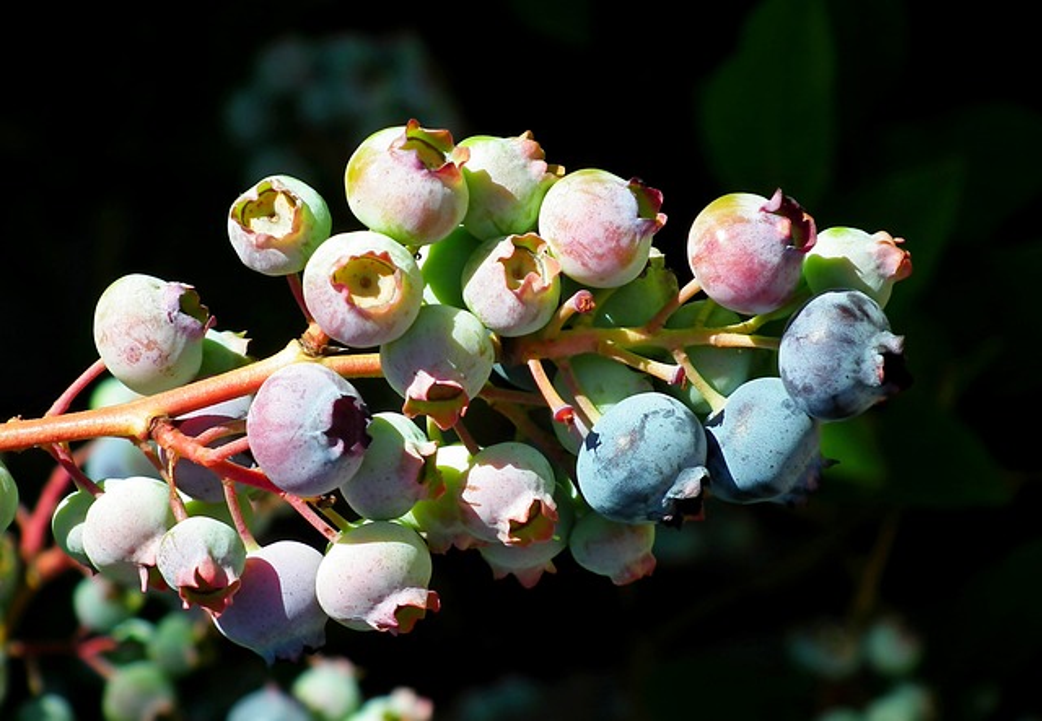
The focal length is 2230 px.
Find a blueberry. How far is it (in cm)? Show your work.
Position in the image: (643, 461)
Opposite edges: (612, 519), (676, 399)
Apparent size = sqrt((676 - 612)^2 + (519 - 399)^2) = 136 px
Real size: about 1.3 cm
Distance = focal length * real size / apparent size = 2230 * 1.3 / 136 = 21.3 cm
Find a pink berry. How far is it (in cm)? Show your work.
Position in the image: (308, 428)
Opposite edges: (297, 363), (318, 495)
Apparent size = sqrt((318 - 297)^2 + (495 - 363)^2) = 134 px
Real size: about 1.3 cm
Distance = focal length * real size / apparent size = 2230 * 1.3 / 134 = 21.6 cm
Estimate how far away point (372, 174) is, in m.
0.227
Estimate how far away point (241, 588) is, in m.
0.230
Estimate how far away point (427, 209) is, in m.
0.223
